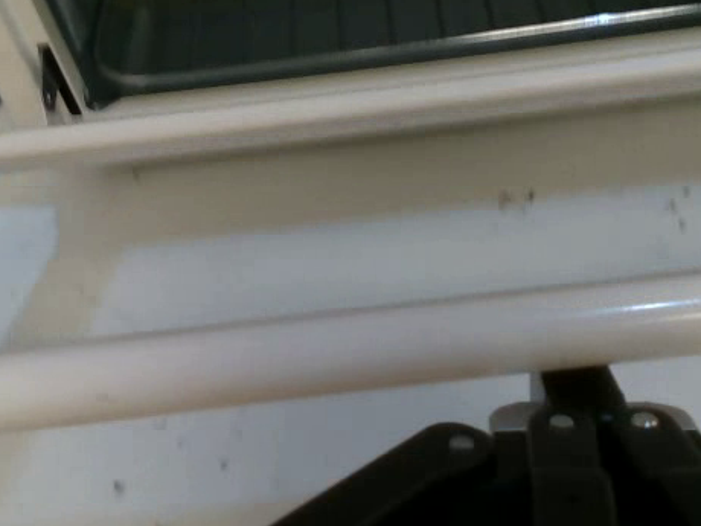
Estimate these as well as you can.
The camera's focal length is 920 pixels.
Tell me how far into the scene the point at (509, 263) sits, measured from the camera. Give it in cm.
40.1 centimetres.
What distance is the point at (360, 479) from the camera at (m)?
0.123 metres.
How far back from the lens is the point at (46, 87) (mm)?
392 millimetres.
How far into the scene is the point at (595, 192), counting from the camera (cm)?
41.9 centimetres.
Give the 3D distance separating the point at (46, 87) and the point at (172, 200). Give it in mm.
88 millimetres.
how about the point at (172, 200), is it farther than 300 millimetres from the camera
Yes.
